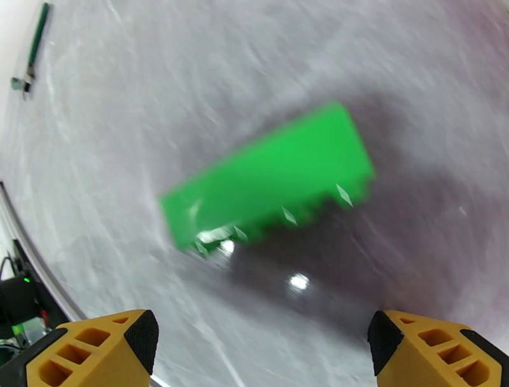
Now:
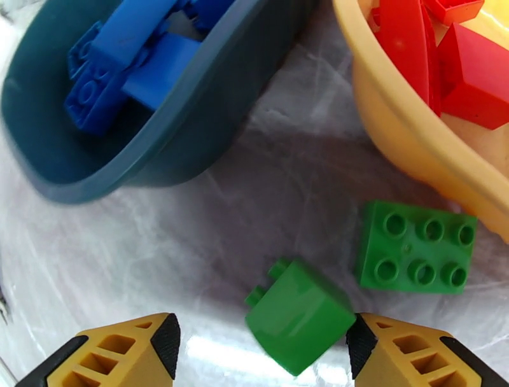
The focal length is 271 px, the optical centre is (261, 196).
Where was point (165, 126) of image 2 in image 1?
moved
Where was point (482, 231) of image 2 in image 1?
out of view
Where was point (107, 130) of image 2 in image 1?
out of view
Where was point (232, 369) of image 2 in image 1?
out of view
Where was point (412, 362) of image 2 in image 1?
on the gripper
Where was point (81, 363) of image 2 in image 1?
on the gripper
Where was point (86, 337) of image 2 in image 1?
on the gripper
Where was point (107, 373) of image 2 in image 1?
on the gripper
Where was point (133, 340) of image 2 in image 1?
on the gripper
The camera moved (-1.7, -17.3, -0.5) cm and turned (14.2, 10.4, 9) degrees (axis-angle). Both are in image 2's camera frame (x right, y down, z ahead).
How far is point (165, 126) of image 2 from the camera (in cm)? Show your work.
In image 1: it moved, so can't triangulate
Estimated depth ≈ 5.3 cm
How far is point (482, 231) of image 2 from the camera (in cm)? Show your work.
In image 1: out of view, so can't triangulate
Estimated depth ≈ 9.3 cm
